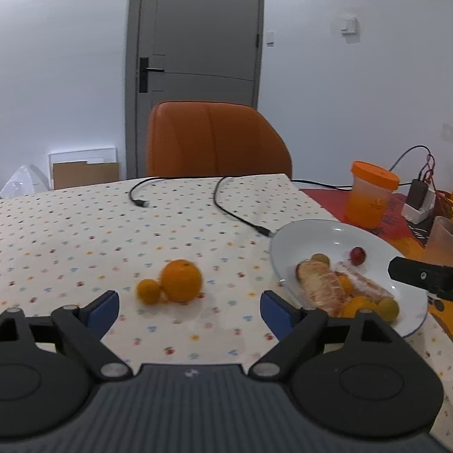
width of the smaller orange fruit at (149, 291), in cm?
2.5 centimeters
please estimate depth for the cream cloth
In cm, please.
30.3 centimeters
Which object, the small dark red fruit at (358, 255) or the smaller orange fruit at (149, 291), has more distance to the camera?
The small dark red fruit
